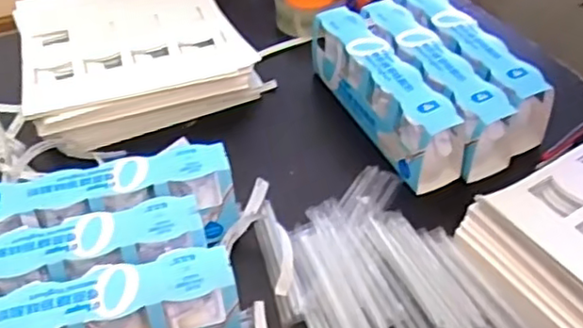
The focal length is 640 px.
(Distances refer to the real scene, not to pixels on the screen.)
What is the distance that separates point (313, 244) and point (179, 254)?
0.506 ft

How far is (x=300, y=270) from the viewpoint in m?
0.646

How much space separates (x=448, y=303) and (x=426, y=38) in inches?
13.35

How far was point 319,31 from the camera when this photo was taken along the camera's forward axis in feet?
2.763

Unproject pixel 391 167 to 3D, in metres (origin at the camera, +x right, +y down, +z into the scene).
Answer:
(0.122, 0.004, 0.780)

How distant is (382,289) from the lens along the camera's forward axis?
0.644 meters

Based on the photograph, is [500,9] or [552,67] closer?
[552,67]

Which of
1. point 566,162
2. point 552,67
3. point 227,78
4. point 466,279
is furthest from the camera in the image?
point 552,67

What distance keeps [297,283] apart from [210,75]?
0.312 metres

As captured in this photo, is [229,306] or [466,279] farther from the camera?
[466,279]

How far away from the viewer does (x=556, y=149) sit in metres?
0.783

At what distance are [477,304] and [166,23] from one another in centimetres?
56.9

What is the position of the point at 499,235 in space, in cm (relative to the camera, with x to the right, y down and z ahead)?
(21.3, 7.3, 65.7)

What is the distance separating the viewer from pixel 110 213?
0.608m

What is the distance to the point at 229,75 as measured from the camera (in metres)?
0.822

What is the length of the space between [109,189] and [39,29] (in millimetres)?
387

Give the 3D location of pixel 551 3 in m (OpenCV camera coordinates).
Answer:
(0.509, -0.314, 1.248)

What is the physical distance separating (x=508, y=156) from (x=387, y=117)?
0.511ft

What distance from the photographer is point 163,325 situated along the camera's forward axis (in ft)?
1.820

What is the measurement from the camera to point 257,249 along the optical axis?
704 mm

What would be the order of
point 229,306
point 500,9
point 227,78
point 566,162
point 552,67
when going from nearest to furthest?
point 229,306 → point 566,162 → point 227,78 → point 552,67 → point 500,9

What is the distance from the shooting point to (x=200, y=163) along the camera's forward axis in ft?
2.146

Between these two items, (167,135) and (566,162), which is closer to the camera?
(566,162)
